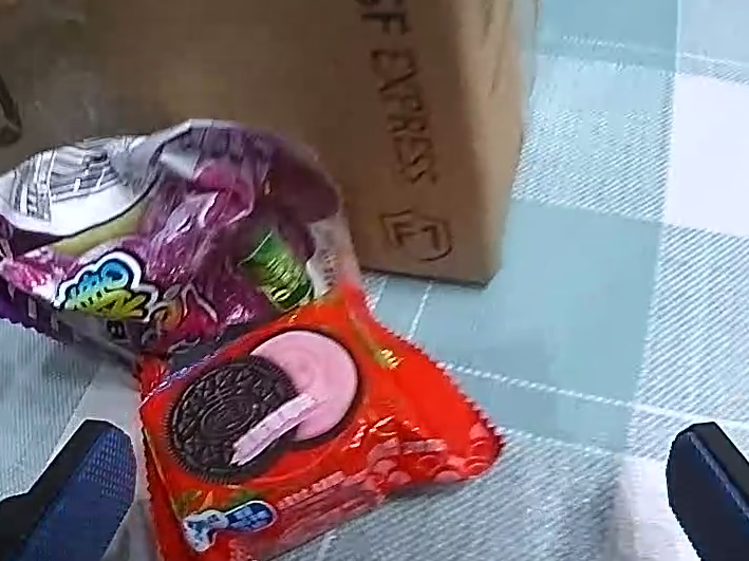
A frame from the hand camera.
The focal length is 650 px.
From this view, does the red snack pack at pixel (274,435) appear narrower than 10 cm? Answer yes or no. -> Yes.
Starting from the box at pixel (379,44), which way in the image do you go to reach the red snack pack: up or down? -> Down.
